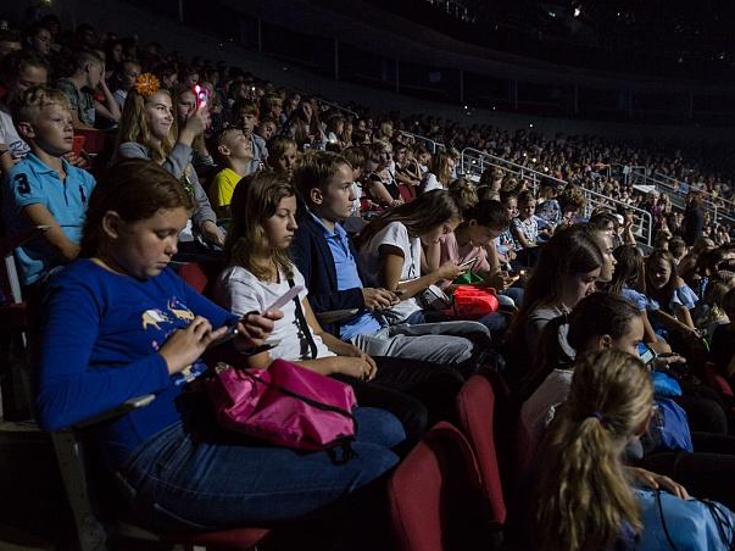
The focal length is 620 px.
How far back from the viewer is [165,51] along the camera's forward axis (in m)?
11.7

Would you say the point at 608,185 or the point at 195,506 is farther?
the point at 608,185

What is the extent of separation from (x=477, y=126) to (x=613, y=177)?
4.78 metres

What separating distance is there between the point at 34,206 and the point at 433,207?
193cm

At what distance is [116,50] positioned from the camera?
6746mm

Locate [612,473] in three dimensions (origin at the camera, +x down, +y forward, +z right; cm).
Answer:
(47, 147, 58)

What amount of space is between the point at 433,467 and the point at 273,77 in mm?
14817

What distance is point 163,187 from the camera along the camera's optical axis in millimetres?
1607

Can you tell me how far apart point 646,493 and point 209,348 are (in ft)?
4.12

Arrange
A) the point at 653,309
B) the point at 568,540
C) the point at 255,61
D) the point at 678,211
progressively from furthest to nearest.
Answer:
1. the point at 678,211
2. the point at 255,61
3. the point at 653,309
4. the point at 568,540

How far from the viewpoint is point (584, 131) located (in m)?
25.1

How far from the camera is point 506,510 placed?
75.9 inches

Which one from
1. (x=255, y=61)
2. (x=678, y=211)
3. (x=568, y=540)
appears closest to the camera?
(x=568, y=540)

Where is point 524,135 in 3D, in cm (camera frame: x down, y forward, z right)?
(-489, 2156, 551)

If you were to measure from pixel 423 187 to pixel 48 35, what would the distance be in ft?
13.0

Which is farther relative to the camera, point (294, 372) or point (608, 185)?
point (608, 185)

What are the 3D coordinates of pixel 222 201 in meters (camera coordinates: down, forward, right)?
(-0.45, 3.76, -0.88)

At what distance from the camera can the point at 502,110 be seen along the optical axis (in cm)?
2311

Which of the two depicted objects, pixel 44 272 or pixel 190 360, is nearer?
pixel 190 360

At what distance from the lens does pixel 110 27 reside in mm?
10495

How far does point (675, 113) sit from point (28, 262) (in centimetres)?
2937

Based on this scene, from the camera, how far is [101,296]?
1.54 meters

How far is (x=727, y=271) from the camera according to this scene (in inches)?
201
